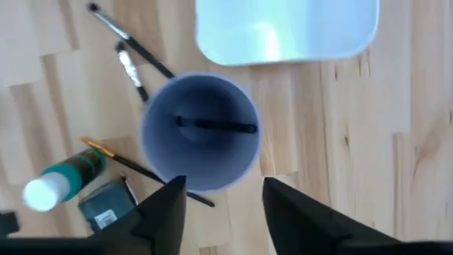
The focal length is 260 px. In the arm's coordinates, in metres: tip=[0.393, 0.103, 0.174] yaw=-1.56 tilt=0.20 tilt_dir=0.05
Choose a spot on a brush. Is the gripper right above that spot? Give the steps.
Brush: at (217, 125)
Where the gripper would land: (212, 136)
Gap right in the picture ≈ 0.005 m
Gap up in the picture ≈ 0.013 m
Picture right, in the arm's axes = (cos(yaw), sin(yaw)) = (cos(-1.56), sin(-1.56)) = (0.011, -1.000)
Picture up, in the arm's axes = (-sin(yaw), cos(yaw)) = (1.000, 0.011)
Move = gap right × picture right + gap up × picture up = 0.005 × (0.011, -1.000) + 0.013 × (1.000, 0.011) = (0.013, -0.005) m
Goal = tip + move = (0.393, 0.103) + (0.013, -0.005) = (0.406, 0.098) m
Length of the move = √(0.013² + (-0.005)²) = 0.014 m
Lined up (within 0.02 m)? 0.014 < 0.02, so yes
